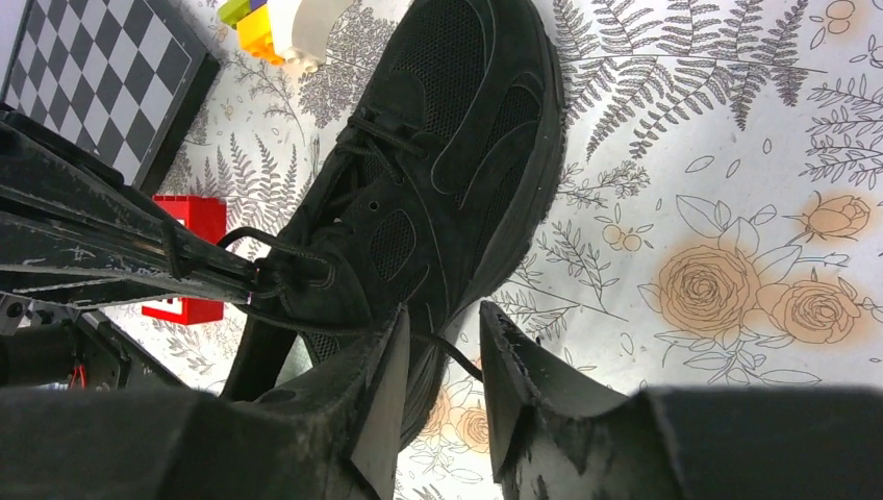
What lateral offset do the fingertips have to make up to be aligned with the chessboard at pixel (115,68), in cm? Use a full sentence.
Measured sideways from the fingers, the position of the chessboard is 30.4 centimetres left.
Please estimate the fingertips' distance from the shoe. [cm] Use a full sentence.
Right now, the shoe is 5.9 centimetres from the gripper tips.
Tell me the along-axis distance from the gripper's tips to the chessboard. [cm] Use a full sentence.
Along where the gripper points, the separation between its tips and the chessboard is 31.3 centimetres.
